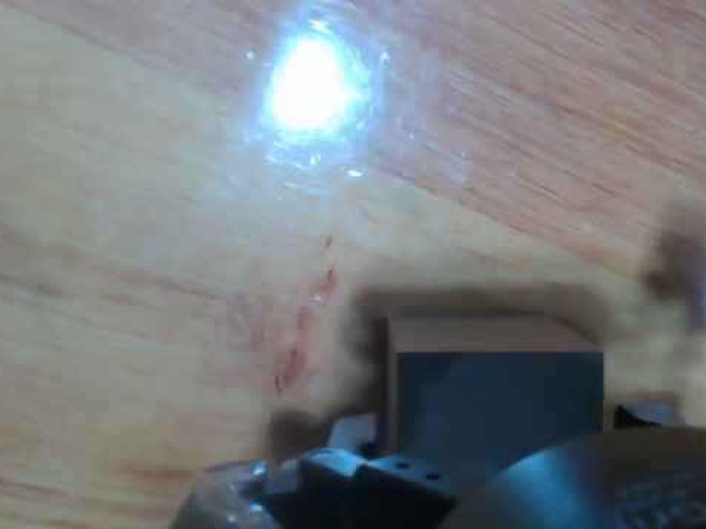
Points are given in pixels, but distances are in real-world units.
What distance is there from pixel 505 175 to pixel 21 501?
0.716 feet

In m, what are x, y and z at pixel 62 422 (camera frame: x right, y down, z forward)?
(-0.108, 0.059, 0.252)

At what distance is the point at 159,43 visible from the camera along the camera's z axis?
0.787 ft

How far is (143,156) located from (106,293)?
52 mm

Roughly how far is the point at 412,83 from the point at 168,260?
0.362 ft

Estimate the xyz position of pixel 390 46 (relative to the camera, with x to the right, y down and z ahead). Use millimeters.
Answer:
(14, -79, 240)

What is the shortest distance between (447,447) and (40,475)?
16.5 centimetres

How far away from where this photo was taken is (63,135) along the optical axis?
24.3 cm

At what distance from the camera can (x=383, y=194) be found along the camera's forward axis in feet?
0.80

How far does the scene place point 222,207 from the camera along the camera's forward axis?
0.805ft

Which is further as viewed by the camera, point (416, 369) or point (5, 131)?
point (5, 131)

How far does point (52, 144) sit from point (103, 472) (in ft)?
0.40

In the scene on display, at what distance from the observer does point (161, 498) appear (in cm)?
25.5

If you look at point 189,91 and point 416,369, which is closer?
point 416,369

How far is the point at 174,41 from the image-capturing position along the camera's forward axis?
24.0 centimetres

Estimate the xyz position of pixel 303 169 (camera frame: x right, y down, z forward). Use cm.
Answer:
(-1.8, -3.5, 24.4)

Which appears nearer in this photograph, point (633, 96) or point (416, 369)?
point (416, 369)

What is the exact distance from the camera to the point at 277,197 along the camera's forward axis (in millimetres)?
245

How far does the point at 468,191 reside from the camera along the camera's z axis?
0.804 feet

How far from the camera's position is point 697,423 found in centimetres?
25.3

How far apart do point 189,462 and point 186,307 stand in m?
0.06
